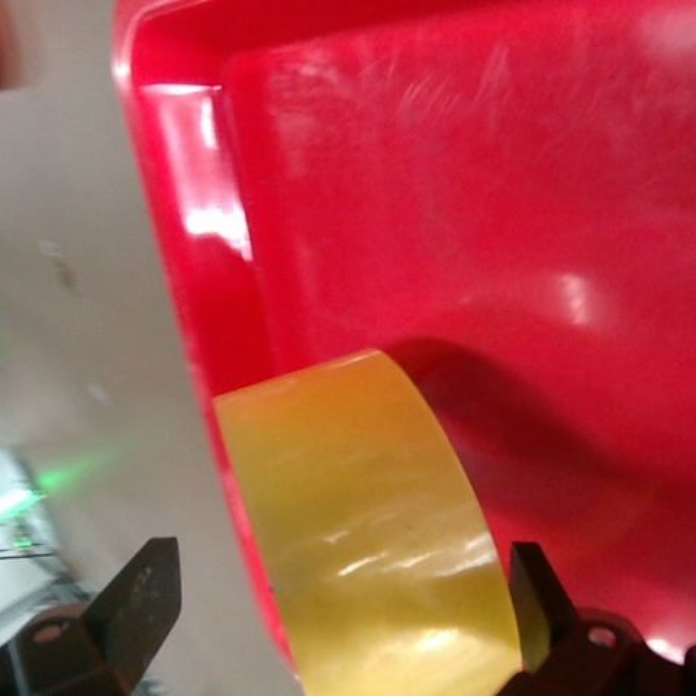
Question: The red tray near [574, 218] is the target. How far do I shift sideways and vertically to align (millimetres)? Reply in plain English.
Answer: 54 mm to the right and 94 mm up, roughly.

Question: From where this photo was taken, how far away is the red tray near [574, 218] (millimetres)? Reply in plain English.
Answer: Approximately 129 mm.

